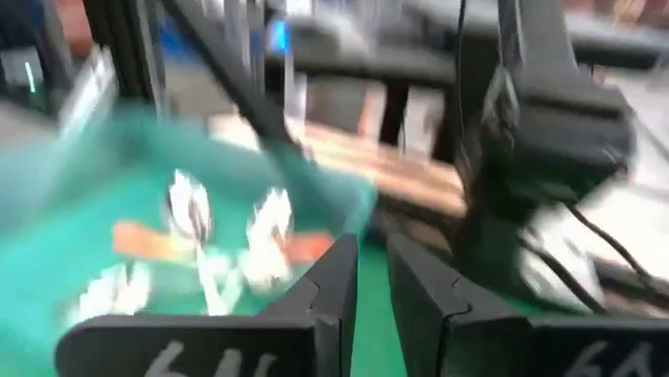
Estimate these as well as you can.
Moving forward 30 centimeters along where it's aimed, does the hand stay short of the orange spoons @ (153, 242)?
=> No
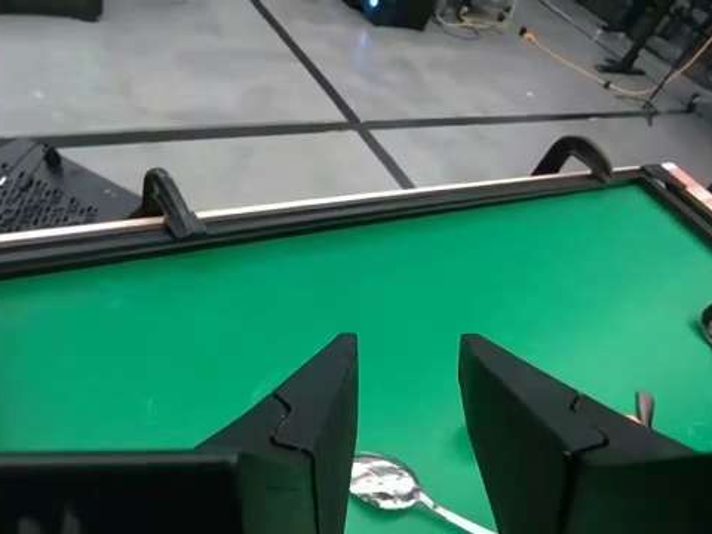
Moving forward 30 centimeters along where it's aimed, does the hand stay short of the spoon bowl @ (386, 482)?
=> No
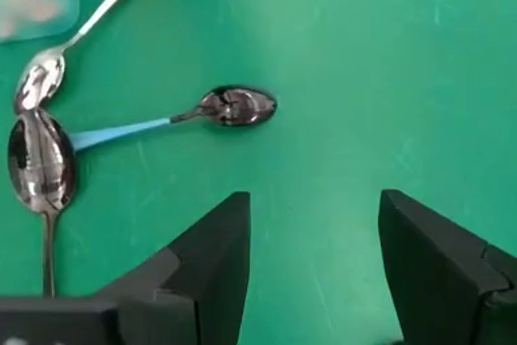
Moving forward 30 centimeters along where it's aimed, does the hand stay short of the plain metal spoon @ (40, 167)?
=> No
